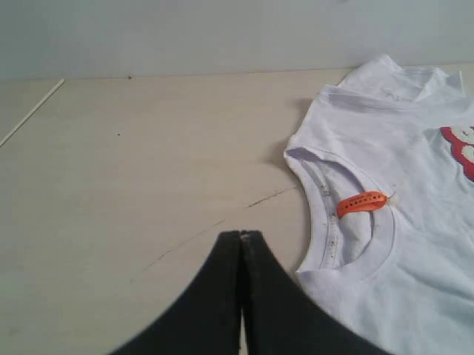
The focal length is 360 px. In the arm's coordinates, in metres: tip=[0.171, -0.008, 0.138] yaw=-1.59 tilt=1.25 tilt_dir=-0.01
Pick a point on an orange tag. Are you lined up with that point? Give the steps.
Orange tag: at (367, 201)
Going straight down, the gripper lands: below the image
Gap right in the image: about 0.125 m
Gap up in the image: about 0.181 m
Image right, in the arm's axes = (cos(yaw), sin(yaw)) = (cos(-1.59), sin(-1.59)) = (-0.019, -1.000)
Image up, in the arm's axes = (-sin(yaw), cos(yaw)) = (1.000, -0.019)
Move = gap right * image right + gap up * image up = 0.125 * (-0.019, -1.000) + 0.181 * (1.000, -0.019) = (0.179, -0.128) m
Target = tip + move = (0.171, -0.008) + (0.179, -0.128) = (0.350, -0.136) m
Distance to move = sqrt(0.179^2 + (-0.128)^2) = 0.220 m
Lined up (within 0.02 m)? 0.220 >= 0.02, so no
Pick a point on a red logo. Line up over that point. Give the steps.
Red logo: at (460, 136)
Going straight down, the gripper lands: below the image
Gap right in the image: about 0.270 m
Gap up in the image: about 0.297 m
Image right, in the arm's axes = (cos(yaw), sin(yaw)) = (cos(-1.59), sin(-1.59)) = (-0.019, -1.000)
Image up, in the arm's axes = (-sin(yaw), cos(yaw)) = (1.000, -0.019)
Move = gap right * image right + gap up * image up = 0.270 * (-0.019, -1.000) + 0.297 * (1.000, -0.019) = (0.292, -0.276) m
Target = tip + move = (0.171, -0.008) + (0.292, -0.276) = (0.463, -0.284) m
Distance to move = sqrt(0.292^2 + (-0.276)^2) = 0.402 m
Lined up already (within 0.02 m)? 0.402 >= 0.02, so no
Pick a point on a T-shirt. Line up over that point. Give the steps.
T-shirt: at (389, 270)
Going straight down, the gripper lands: below the image
Gap right in the image: about 0.124 m
Gap up in the image: about 0.109 m
Image right, in the arm's axes = (cos(yaw), sin(yaw)) = (cos(-1.59), sin(-1.59)) = (-0.019, -1.000)
Image up, in the arm's axes = (-sin(yaw), cos(yaw)) = (1.000, -0.019)
Move = gap right * image right + gap up * image up = 0.124 * (-0.019, -1.000) + 0.109 * (1.000, -0.019) = (0.107, -0.126) m
Target = tip + move = (0.171, -0.008) + (0.107, -0.126) = (0.278, -0.134) m
Distance to move = sqrt(0.107^2 + (-0.126)^2) = 0.165 m
Lined up already (within 0.02 m)? 0.165 >= 0.02, so no
